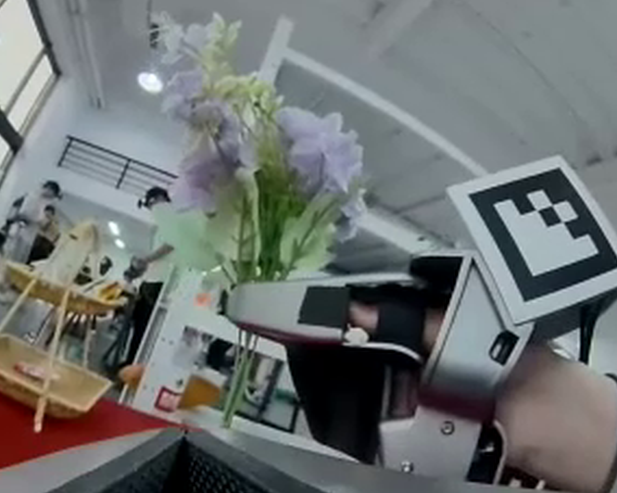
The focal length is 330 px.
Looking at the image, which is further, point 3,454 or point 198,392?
point 198,392

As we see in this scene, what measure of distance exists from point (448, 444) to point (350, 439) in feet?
0.192

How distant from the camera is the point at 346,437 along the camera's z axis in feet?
0.546

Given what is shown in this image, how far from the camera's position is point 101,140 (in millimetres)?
5326

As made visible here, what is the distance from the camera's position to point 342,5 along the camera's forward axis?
69.27 inches

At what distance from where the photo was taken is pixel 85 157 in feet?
16.930

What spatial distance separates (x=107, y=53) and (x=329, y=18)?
16.730 feet

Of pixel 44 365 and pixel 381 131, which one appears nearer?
pixel 44 365

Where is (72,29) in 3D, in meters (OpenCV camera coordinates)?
(-3.613, -3.910, 4.079)

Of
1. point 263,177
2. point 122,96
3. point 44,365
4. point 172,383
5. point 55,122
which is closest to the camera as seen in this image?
point 263,177

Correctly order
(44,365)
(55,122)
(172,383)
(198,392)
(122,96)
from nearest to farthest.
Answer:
1. (44,365)
2. (172,383)
3. (198,392)
4. (55,122)
5. (122,96)

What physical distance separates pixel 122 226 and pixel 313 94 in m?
5.310

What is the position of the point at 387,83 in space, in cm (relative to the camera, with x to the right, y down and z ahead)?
(50.7, -94.5, 196.1)

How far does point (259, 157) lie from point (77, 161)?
6642 millimetres

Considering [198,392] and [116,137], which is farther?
[116,137]

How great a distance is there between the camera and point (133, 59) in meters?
4.858

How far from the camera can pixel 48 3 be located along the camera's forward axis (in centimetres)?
342.7

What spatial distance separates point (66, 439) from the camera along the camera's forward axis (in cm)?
33.2

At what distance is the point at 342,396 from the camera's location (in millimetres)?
169

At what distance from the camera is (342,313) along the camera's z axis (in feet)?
0.498

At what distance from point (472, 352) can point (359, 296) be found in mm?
54

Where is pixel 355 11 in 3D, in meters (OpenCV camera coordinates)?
(0.353, -1.328, 1.788)

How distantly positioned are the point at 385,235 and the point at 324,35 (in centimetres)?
138.9
